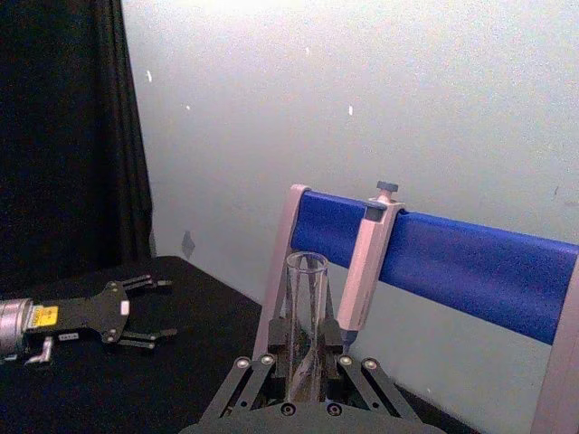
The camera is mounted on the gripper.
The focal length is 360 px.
The photo places the test tube near (307, 308) at a depth of 0.140 m.
The camera is separated from the spot at (270, 311) by 0.424 m.
A string stretched from the spot at (171, 262) to the test tube near (307, 308) would measure 0.822 m.
The range from the camera to the spot at (90, 119) is 0.912 m.
The z-distance from the camera to the spot at (171, 262) is 0.901 m.
From where the picture was taken, the spot at (371, 319) is about 0.508 m away.
As the crow flies, the spot at (98, 113) to the spot at (371, 319) is 0.850 m.
Out of the spot at (28, 175) and the spot at (412, 213), closest to the camera is the spot at (412, 213).
